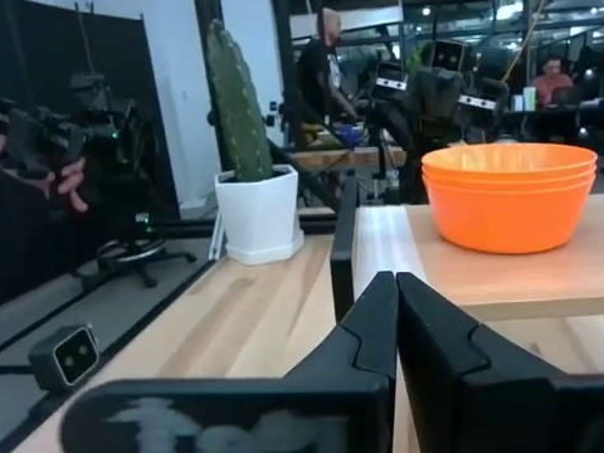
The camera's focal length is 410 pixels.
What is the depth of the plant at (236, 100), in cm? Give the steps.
Real size: about 6.1 cm
Edges: (216, 106), (255, 95)
Size in the image = sqrt((255 - 216)^2 + (106 - 95)^2) = 41 px
Depth = focal length * real size / size in the image = 410 * 6.1 / 41 = 61.0 cm
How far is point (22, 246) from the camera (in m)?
2.535
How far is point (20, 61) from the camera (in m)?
2.443
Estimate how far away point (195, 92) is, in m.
3.788
